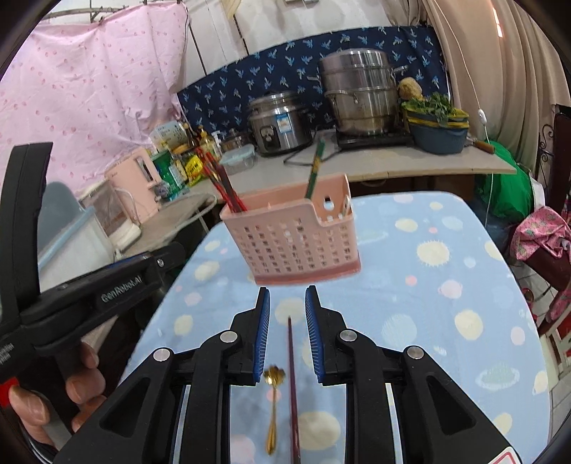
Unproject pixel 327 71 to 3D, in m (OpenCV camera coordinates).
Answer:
(0.138, -0.575, 0.588)

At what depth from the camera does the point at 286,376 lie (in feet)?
0.786

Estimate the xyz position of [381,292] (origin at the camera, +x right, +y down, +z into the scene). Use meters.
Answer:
(0.137, 0.076, 0.293)

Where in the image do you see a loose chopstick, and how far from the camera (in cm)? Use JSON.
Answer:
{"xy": [293, 389], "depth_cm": 22.2}

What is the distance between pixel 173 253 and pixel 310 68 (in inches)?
42.04

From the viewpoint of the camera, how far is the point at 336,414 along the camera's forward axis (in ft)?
0.599

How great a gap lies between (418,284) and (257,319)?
280 mm

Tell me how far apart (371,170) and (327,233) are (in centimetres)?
36.0

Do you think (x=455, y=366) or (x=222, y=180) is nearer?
(x=455, y=366)

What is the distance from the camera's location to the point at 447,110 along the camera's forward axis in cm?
45.5

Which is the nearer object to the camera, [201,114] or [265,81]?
[265,81]

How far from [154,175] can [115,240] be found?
0.261 meters

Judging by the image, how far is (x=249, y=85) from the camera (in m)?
0.916

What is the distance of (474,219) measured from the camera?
340mm

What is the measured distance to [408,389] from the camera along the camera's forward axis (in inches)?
1.99

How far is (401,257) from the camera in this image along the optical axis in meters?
0.330

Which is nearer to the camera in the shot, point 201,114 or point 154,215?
point 154,215

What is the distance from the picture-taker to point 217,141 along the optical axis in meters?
1.046
